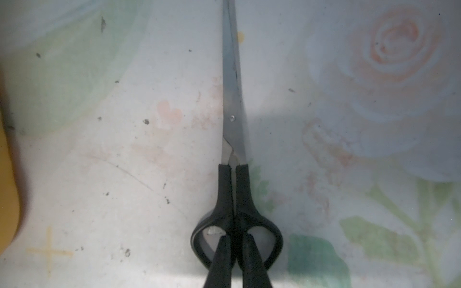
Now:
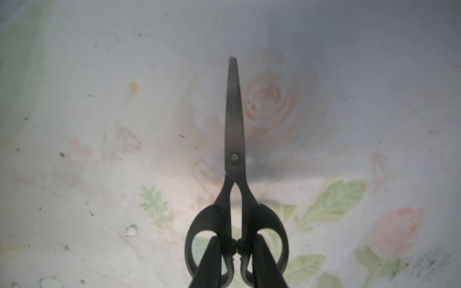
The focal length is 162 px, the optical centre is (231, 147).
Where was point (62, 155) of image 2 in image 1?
[146, 122]
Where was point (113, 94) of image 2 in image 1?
[214, 47]
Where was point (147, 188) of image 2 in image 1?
[243, 161]
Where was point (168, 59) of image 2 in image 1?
[280, 3]
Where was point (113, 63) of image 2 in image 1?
[219, 14]
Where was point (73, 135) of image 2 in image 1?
[162, 97]
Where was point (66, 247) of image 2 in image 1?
[127, 251]
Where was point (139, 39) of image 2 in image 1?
out of view
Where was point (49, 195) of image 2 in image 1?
[121, 174]
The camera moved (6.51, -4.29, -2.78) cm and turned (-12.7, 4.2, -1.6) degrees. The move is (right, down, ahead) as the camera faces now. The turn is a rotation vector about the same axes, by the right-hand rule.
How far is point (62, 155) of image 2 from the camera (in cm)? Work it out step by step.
Same point in image 1: (146, 122)
Lens distortion: small
Corrected for the turn = (146, 122) rotated by (12.7, -4.2, 1.6) degrees = (125, 78)
Shift in y = 78 − 155 = -77 px
Pixels from centre = 78 − 147 = -69 px
Depth = (focal length × move down − pixels from centre × move ahead) ÷ shift = (162 × (-4.29) − (-69) × (-2.78)) ÷ (-77) = (-694.98 − 191.82) ÷ (-77) = -886.8 ÷ (-77) = 11.5 cm
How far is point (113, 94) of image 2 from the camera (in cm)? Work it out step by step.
Same point in image 1: (214, 47)
Lens distortion: small, but non-square pixels can throw off triangulation
Estimated depth ≈ 10.9 cm
